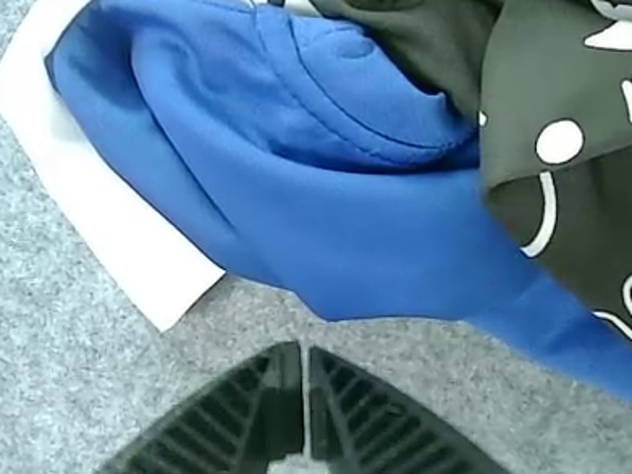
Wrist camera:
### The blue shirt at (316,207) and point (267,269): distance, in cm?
2.8 centimeters.

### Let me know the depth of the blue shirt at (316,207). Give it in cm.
18.5 centimeters.

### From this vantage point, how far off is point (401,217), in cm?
18.7 centimeters.

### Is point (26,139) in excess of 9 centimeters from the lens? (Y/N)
Y.

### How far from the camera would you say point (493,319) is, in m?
0.242 meters.

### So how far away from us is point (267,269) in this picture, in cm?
20.3 centimeters.

